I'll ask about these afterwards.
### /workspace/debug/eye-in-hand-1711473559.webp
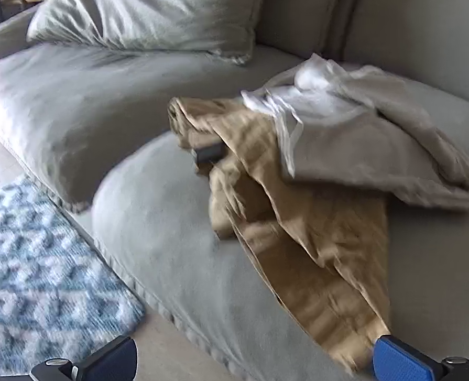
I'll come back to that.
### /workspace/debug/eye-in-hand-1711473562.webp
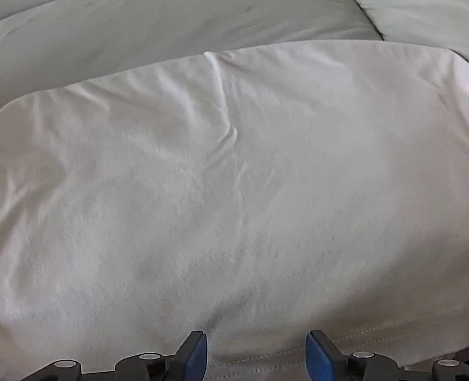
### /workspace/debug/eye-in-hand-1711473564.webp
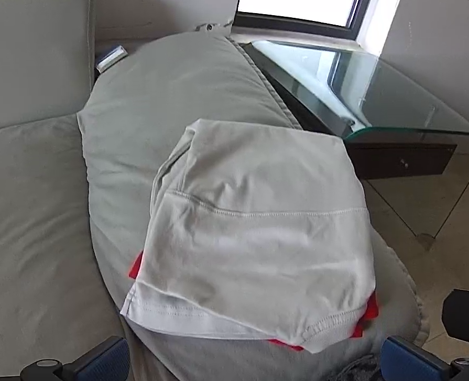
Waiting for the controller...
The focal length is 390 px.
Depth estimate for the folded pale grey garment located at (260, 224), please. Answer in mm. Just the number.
343

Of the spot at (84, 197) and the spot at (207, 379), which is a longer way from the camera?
spot at (84, 197)

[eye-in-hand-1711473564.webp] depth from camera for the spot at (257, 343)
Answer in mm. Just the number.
323

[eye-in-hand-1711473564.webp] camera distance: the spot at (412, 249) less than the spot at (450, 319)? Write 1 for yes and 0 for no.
0

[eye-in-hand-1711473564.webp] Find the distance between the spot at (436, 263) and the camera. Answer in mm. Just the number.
1087

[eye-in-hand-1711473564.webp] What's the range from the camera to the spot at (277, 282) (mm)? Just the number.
318

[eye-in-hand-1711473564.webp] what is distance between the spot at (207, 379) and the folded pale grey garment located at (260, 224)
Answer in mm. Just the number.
146

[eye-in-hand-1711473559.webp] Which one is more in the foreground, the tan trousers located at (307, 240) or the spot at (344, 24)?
tan trousers located at (307, 240)

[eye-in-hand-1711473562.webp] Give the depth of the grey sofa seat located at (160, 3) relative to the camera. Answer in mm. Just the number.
435

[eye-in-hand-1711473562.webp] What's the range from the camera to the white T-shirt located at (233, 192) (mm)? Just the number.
207

